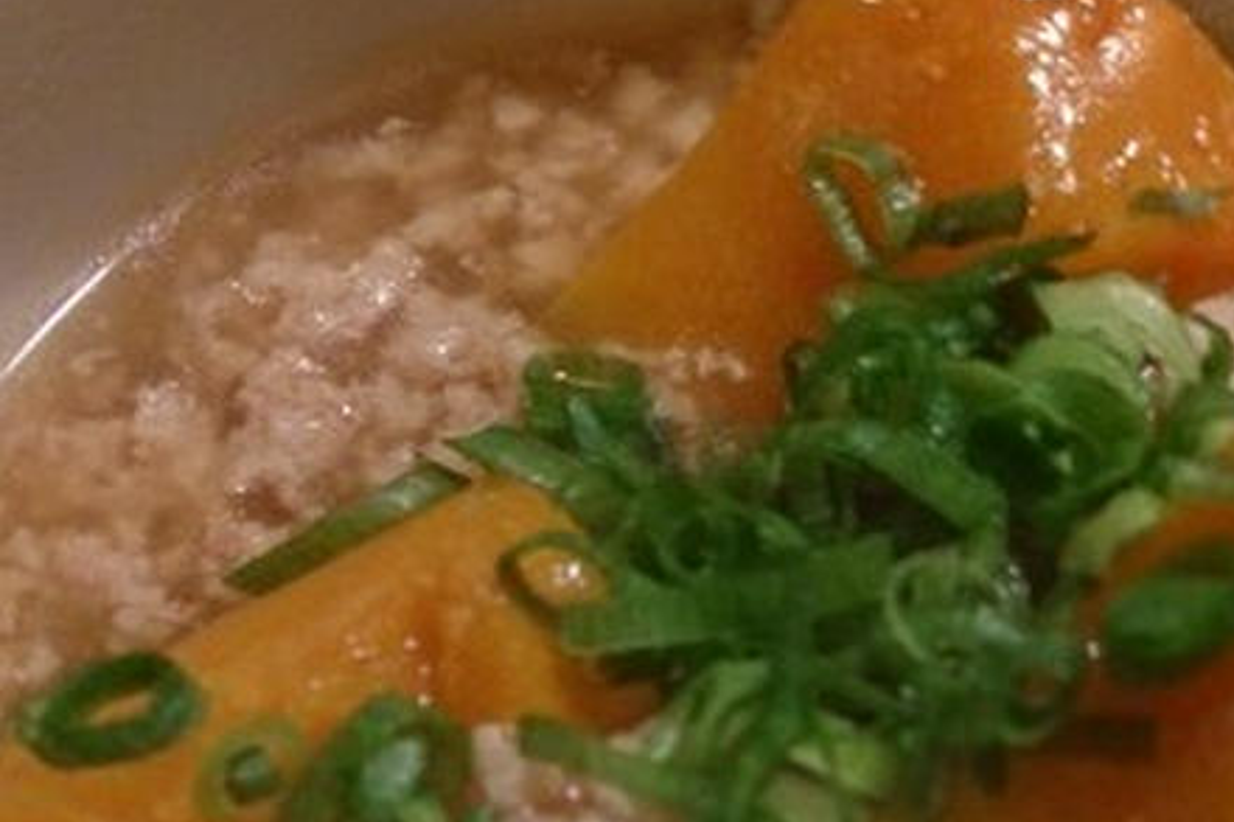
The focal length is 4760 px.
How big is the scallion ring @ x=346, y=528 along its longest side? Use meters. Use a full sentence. At its longest, the scallion ring @ x=346, y=528 measures roughly 0.015 metres.
